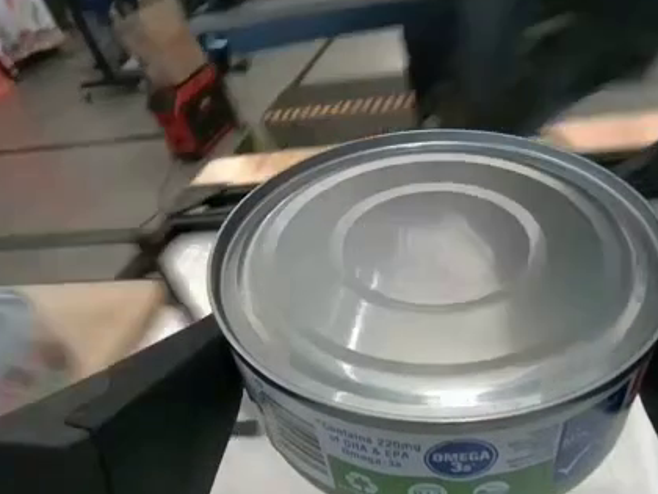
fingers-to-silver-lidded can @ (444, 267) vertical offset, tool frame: up 0.7 inches
